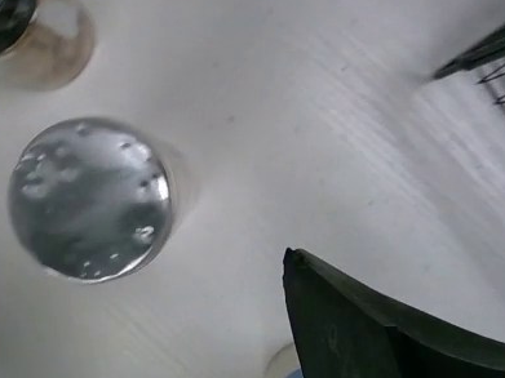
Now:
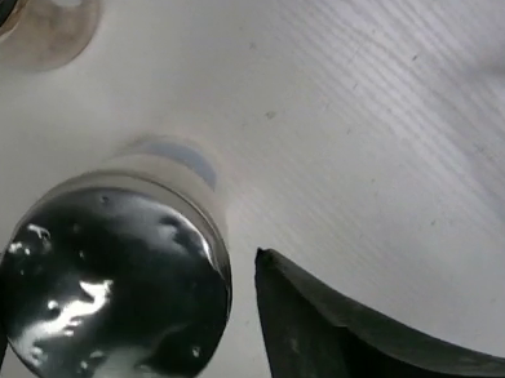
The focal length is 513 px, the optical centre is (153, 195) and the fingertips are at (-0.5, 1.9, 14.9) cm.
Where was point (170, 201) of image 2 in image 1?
[130, 133]
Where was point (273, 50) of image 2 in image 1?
[231, 68]
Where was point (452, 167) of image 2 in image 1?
[382, 155]
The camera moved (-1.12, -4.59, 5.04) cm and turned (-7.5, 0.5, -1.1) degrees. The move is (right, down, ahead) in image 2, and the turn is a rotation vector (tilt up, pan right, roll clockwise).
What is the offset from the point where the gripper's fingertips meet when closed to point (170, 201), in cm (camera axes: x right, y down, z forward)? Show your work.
Match in image 1: (130, 133)
Lens distortion: small
Corrected for the turn = (130, 133) rotated by (7.5, -0.5, 1.1) degrees = (127, 63)
Parallax in y = 63 - 201 = -138 px
Pixels from centre = 63 - 195 = -132 px
Depth = (focal length * move down - pixels from centre * move ahead) / parallax = (513 * (-4.59) - (-132) * 5.04) / (-138) = (-2354.67 - (-665.28)) / (-138) = -1689.39 / (-138) = 12.2 cm
Right of the camera = (x - centre x) * depth / focal length = (170 - 153) * 12.2 / 513 = 0.4 cm
Down from the camera = (y - centre y) * depth / focal length = (201 - 195) * 12.2 / 513 = 0.1 cm
Offset = (right, down, depth) - fingertips = (0.4, 0.1, 12.2) - (-0.5, 1.9, 14.9) = (0.9, -1.8, -2.7) cm
Between the fingers? no
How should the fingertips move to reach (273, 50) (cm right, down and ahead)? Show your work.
Match in image 1: (231, 68)
Lens distortion: small
Corrected for the turn = (231, 68) rotated by (7.5, -0.5, 1.1) degrees = (233, -4)
Parallax in y = -4 - 50 = -54 px
Pixels from centre = -4 - 195 = -199 px
Depth = (focal length * move down - pixels from centre * move ahead) / parallax = (513 * (-4.59) - (-199) * 5.04) / (-54) = (-2354.67 - (-1002.96)) / (-54) = -1351.71 / (-54) = 25.0 cm
Right of the camera = (x - centre x) * depth / focal length = (273 - 153) * 25.0 / 513 = 5.8 cm
Down from the camera = (y - centre y) * depth / focal length = (50 - 195) * 25.0 / 513 = -7.1 cm
Offset = (right, down, depth) - fingertips = (5.8, -7.1, 25.0) - (-0.5, 1.9, 14.9) = (6.3, -9.0, 10.1) cm
Between the fingers? no
